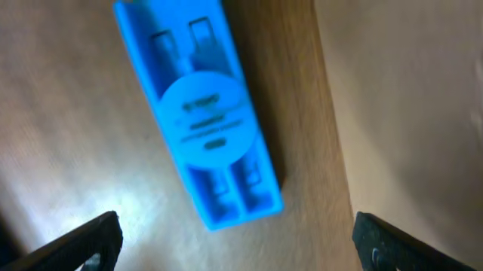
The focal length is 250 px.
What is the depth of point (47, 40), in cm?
14.6
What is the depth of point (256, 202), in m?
0.159
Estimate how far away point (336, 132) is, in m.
0.169
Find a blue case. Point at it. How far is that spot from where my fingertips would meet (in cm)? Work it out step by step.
Where the fingertips would meet: pixel (238, 224), depth ≈ 9.5 cm
Blue case: pixel (175, 31), depth ≈ 13.1 cm
Forward = object depth - fingertip depth = 13.1 - 9.5 = 3.6 cm
Right of the fingertips ≈ -3.4 cm
Down from the fingertips ≈ -9.1 cm
Distance = sqrt(forward^2 + right^2 + down^2) = sqrt(3.6^2 + (-3.4)^2 + (-9.1)^2) = 10.4 cm
